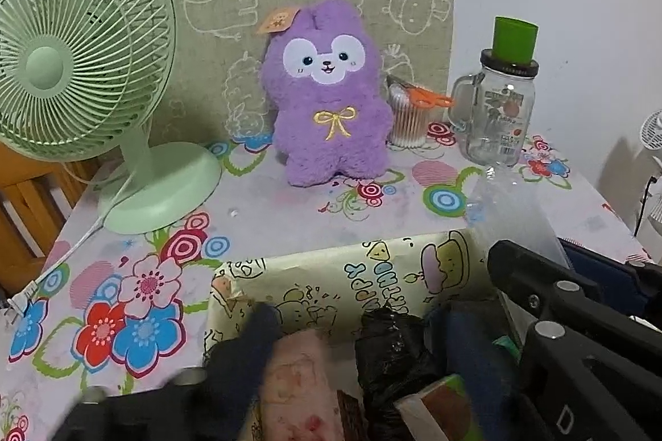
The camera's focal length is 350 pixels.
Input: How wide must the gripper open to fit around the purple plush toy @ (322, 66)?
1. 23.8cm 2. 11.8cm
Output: 2. 11.8cm
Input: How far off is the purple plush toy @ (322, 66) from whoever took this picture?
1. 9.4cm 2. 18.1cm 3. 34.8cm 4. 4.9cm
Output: 3. 34.8cm
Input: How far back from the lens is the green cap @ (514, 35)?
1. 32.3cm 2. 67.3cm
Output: 1. 32.3cm
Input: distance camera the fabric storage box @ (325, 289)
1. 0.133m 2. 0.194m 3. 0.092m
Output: 2. 0.194m
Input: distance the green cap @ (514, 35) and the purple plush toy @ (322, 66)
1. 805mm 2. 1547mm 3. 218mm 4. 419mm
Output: 3. 218mm
